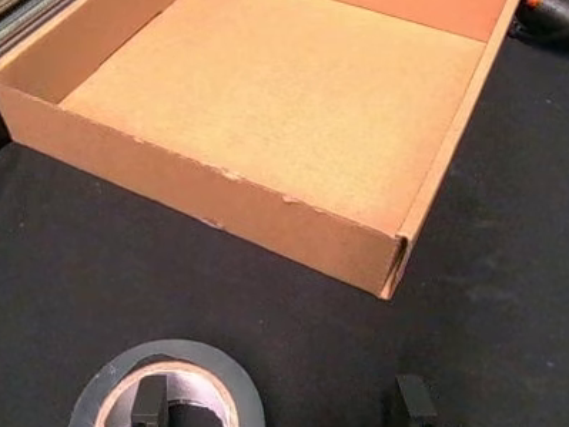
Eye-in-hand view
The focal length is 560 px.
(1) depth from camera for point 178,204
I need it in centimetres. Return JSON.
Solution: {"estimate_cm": 24.3}
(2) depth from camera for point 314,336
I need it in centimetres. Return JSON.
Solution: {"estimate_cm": 21.0}
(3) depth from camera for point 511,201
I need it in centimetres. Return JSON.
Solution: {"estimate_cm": 25.7}
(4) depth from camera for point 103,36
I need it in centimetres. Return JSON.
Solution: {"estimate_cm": 30.5}
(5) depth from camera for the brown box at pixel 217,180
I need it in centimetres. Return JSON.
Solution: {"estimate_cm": 21.7}
